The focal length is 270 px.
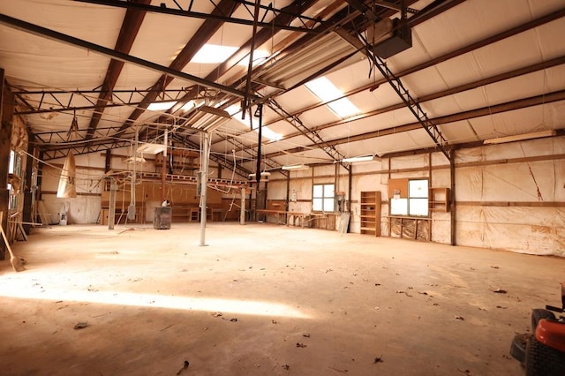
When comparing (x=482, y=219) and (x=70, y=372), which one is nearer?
(x=70, y=372)

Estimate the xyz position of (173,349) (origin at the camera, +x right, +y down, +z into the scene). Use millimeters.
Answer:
(-874, 1292, 2182)

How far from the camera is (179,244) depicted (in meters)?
7.30

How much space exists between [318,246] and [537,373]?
6395mm

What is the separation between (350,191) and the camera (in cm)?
1267

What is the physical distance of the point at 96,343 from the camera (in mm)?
2221

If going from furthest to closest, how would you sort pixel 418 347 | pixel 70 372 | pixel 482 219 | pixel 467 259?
pixel 482 219, pixel 467 259, pixel 418 347, pixel 70 372

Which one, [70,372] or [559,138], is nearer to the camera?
[70,372]

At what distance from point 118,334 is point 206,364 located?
38.6 inches

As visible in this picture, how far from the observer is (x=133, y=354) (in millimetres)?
2090

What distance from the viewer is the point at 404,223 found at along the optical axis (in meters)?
10.5

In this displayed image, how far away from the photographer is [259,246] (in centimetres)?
746

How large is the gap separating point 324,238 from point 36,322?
8317mm

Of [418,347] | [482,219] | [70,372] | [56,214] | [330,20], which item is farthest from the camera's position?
[56,214]

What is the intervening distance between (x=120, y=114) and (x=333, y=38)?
8572 millimetres

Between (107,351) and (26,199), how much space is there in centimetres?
1014

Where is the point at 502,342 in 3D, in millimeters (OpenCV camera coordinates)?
(2000, 1399, 2471)

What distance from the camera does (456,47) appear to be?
563cm

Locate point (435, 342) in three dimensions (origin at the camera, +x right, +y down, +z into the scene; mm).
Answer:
(1370, 1378, 2434)

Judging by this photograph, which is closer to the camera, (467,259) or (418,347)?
(418,347)

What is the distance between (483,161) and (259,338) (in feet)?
30.3

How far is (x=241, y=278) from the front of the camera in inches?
168

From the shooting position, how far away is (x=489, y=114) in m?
7.06
